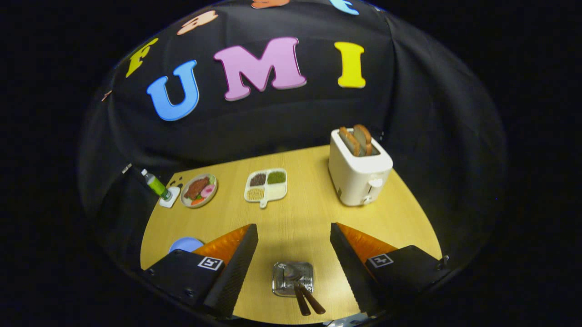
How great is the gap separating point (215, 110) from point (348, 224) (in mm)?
678

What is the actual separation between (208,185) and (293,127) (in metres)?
0.477

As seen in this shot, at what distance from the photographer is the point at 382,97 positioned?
537 millimetres

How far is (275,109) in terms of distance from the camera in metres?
0.561

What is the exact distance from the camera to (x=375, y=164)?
10.49 inches

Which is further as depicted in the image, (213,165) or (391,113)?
(213,165)

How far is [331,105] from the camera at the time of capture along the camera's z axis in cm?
56.5

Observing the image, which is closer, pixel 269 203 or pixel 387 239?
pixel 387 239

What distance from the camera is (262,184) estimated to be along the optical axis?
525 millimetres

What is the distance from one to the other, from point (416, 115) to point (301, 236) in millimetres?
699

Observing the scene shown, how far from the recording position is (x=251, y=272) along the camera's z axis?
0.904 ft

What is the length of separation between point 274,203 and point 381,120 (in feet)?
2.209

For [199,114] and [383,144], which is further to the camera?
[383,144]

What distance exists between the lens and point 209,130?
0.589 meters

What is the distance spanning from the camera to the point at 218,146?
2.164 ft

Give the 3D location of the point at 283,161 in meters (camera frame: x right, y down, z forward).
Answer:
(-0.046, -0.036, 0.625)

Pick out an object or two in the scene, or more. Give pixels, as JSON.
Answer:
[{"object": "spoon", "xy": [291, 274]}]

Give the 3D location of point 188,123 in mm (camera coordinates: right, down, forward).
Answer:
(-501, -249, 539)
